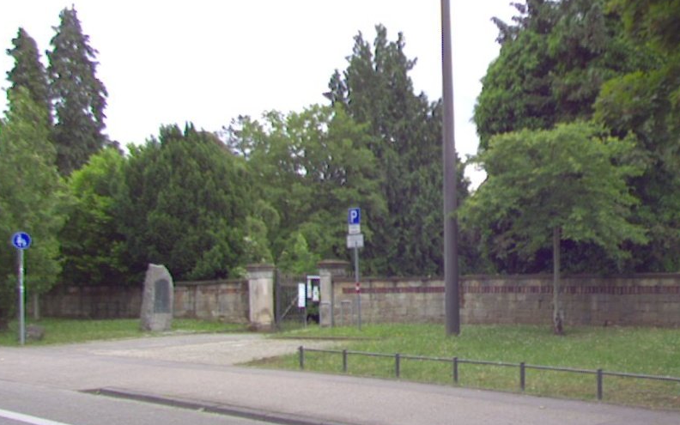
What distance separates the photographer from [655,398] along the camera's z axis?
9.10 metres

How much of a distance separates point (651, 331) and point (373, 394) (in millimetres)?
8032

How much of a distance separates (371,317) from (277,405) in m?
15.2

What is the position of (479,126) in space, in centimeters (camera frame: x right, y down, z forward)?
(376, -224, 2291)

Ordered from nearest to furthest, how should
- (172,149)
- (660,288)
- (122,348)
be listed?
(660,288), (122,348), (172,149)

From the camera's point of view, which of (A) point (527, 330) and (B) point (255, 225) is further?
(B) point (255, 225)

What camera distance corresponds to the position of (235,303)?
95.8 feet

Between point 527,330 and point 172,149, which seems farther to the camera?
point 172,149

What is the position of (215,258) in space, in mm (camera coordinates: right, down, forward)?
(-4213, 1593, 30569)

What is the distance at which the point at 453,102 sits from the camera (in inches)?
752

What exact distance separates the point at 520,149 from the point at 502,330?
12.9 feet

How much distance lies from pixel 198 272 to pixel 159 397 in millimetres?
19735

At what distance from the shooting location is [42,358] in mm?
17858

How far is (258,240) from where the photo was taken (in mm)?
31236

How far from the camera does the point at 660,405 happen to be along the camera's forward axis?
863 centimetres

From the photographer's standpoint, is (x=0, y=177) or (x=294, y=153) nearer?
(x=0, y=177)

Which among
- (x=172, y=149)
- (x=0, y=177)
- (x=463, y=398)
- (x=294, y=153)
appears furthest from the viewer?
(x=294, y=153)

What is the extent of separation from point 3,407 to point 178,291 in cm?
2148

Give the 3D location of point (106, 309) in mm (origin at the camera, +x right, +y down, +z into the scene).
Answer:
(-9006, 3739, 34853)

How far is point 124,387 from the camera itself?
12477mm

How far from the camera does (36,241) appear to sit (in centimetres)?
2549

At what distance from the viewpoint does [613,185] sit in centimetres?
1644

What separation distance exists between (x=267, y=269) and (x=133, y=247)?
620 centimetres
